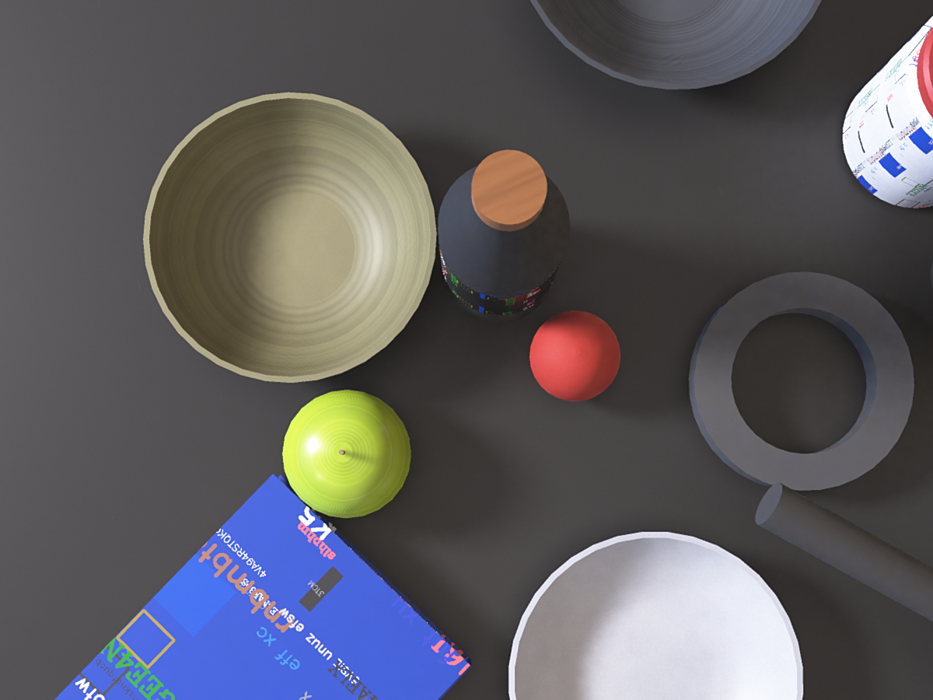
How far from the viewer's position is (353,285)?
0.879m

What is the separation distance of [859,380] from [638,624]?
0.175 m

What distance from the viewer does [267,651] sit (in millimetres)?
832

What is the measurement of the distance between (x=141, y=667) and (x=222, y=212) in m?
0.240

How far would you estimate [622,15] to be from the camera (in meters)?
0.892

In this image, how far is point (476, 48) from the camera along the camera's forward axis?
2.937ft

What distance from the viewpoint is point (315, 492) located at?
0.823m

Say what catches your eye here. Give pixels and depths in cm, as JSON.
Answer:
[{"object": "bottle", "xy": [502, 237], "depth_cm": 68.7}, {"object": "bowl", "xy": [289, 237], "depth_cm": 88.2}]

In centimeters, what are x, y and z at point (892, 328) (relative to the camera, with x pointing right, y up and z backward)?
(22.2, 1.1, -85.7)

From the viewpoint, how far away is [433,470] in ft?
2.870

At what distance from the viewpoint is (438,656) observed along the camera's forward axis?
32.74 inches

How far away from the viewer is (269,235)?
0.882 meters

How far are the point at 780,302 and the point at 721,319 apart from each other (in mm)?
32

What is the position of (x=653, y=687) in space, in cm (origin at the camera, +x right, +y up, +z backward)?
(9.8, -17.6, -86.1)

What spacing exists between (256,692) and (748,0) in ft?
1.466
